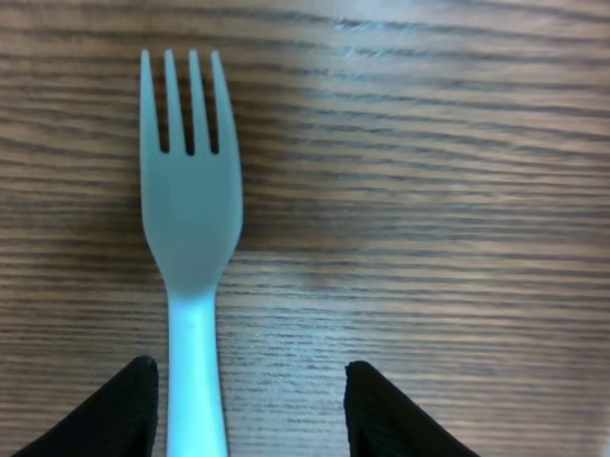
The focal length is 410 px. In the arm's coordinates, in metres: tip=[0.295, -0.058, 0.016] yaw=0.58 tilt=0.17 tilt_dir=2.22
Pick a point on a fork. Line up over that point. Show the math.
Fork: at (189, 183)
Going straight down, the gripper lands at: (251, 321)
Error right in the image ≈ -0.016 m
Error up in the image ≈ 0.041 m
Image right, in the arm's axes = (cos(yaw), sin(yaw)) = (cos(0.58), sin(0.58)) = (0.836, 0.548)
Image up, in the arm's axes = (-sin(yaw), cos(yaw)) = (-0.548, 0.836)
Move = error right * image right + error up * image up = -0.016 * (0.836, 0.548) + 0.041 * (-0.548, 0.836) = (-0.036, 0.026) m
Target = tip + move = (0.295, -0.058) + (-0.036, 0.026) = (0.259, -0.032) m
Distance to move = sqrt((-0.036)^2 + 0.026^2) = 0.044 m
Lined up before the move (within 0.02 m)? 0.044 >= 0.02, so no
